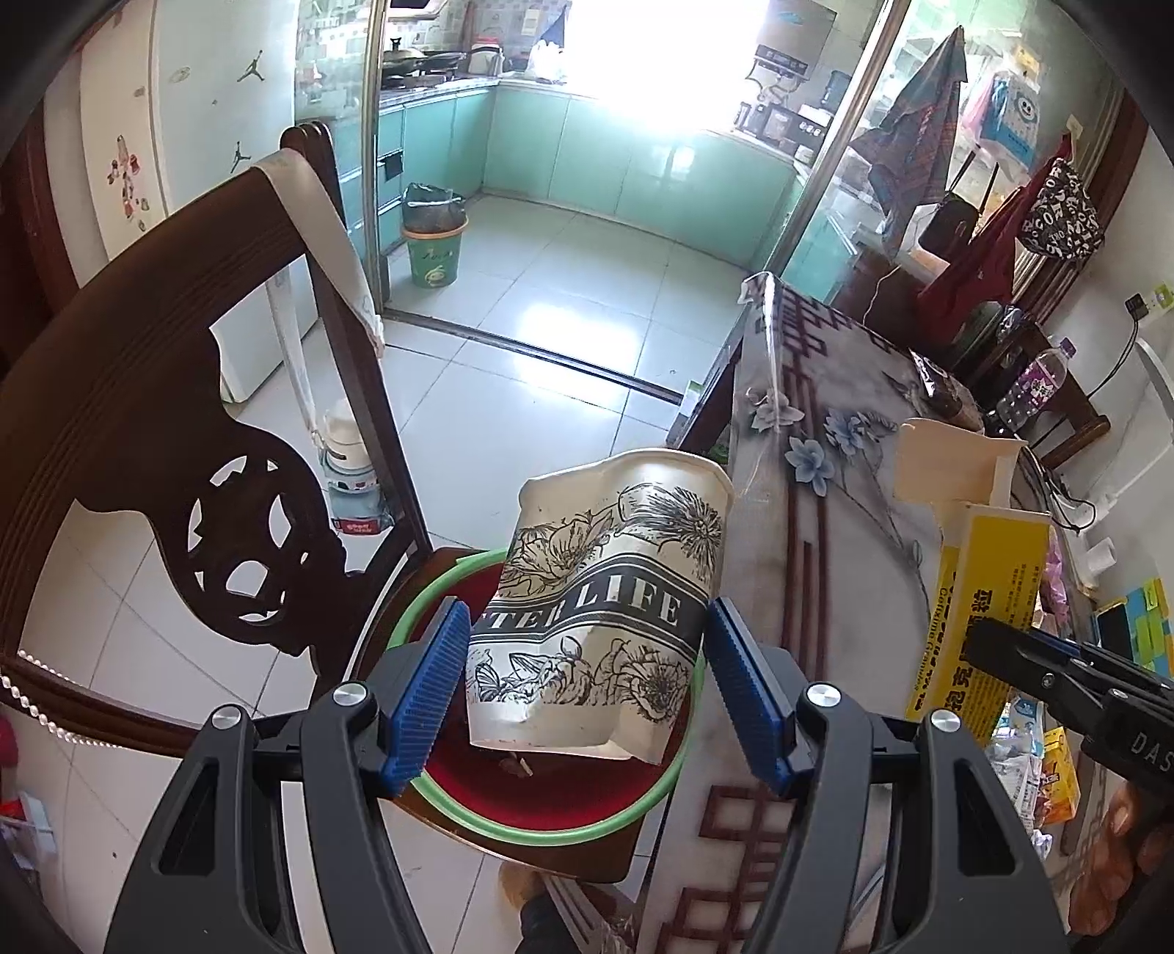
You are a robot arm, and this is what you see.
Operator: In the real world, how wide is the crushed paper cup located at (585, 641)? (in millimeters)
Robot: Around 54 millimeters.
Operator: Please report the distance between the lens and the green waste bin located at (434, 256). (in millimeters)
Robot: Around 1486 millimeters.
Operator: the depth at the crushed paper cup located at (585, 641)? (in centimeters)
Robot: Around 9.6 centimeters.
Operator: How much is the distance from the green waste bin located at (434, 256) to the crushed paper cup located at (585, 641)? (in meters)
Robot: Around 1.780 meters.
